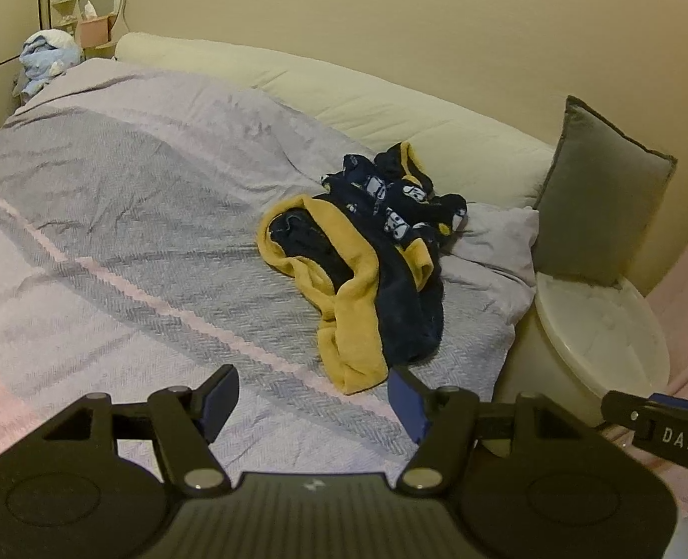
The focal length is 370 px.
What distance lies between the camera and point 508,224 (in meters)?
0.739

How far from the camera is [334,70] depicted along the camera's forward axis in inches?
33.98

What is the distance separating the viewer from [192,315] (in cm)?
55.3

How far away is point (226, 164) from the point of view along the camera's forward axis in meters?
0.714

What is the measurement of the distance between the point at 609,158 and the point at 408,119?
489 millimetres

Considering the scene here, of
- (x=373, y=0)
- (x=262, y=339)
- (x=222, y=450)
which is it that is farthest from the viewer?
(x=373, y=0)

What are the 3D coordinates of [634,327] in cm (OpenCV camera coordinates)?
(78.8, 12.0, 77.2)

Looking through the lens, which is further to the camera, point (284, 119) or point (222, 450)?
point (284, 119)

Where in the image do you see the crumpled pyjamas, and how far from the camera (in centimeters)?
(362, 268), 63.2 centimeters

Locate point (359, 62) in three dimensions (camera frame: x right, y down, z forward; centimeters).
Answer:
(4.9, -57.8, 87.4)

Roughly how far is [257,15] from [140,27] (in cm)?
56.5

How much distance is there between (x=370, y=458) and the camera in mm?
439

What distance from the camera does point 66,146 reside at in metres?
0.649

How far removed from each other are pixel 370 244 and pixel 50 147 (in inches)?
31.22

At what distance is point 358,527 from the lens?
4.8cm

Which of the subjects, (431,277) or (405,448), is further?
(431,277)

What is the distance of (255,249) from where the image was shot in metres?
0.669

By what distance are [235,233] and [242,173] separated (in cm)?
14.0
